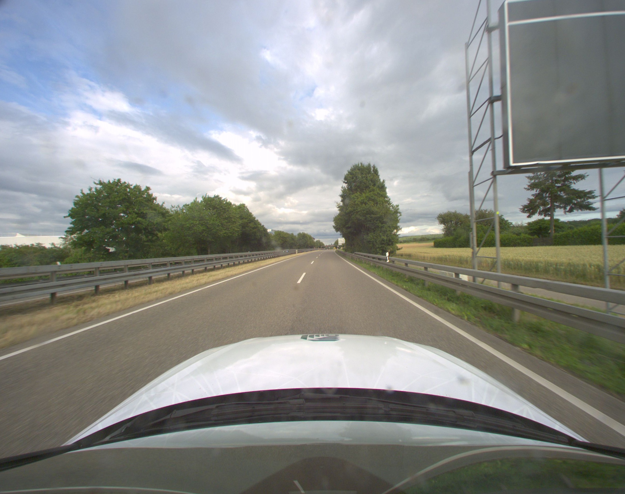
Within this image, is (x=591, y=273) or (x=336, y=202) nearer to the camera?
(x=591, y=273)

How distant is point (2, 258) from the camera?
38.4 m

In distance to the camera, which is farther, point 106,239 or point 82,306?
point 106,239

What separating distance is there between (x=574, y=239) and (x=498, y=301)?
137 ft

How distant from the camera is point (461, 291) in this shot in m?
5.92

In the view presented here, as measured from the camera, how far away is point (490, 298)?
483 centimetres

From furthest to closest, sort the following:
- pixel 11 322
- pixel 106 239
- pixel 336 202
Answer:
pixel 336 202 → pixel 106 239 → pixel 11 322

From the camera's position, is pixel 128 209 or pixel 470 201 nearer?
pixel 470 201

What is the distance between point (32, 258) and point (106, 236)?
33.8 metres

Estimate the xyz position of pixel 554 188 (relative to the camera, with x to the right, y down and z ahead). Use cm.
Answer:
(3389, -796, 3339)

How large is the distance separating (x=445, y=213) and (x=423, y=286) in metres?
67.7

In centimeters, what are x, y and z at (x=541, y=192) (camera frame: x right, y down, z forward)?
(3522, -814, 3665)

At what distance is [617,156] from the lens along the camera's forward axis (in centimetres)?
491

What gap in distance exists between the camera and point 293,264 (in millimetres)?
20611

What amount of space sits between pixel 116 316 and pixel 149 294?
10.2ft

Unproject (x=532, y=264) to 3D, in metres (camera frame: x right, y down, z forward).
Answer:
(14.22, 1.25, 15.44)

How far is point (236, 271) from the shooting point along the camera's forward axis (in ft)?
50.2

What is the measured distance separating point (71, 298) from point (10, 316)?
2.47m

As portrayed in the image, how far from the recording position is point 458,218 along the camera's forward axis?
222 feet

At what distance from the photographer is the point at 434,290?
806cm

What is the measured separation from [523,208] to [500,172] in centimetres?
4257

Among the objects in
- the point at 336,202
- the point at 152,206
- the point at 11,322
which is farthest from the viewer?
the point at 336,202

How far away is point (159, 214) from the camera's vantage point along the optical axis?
2789 centimetres
